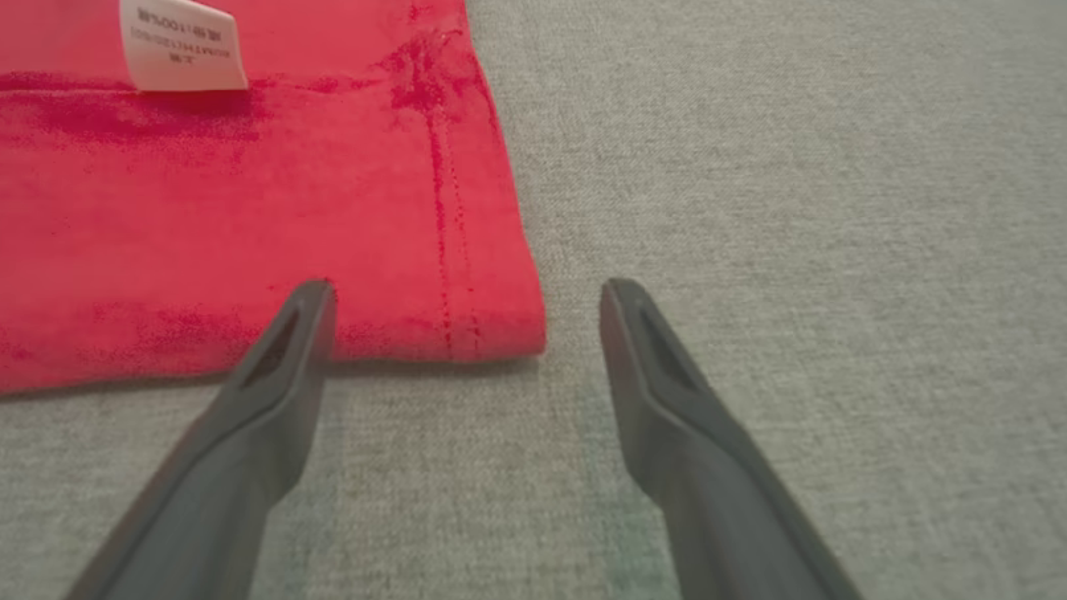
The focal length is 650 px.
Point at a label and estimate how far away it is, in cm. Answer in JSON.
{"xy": [174, 31], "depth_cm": 14.3}
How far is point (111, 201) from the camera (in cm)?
14.3
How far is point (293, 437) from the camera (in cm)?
8.1
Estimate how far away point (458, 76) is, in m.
0.167
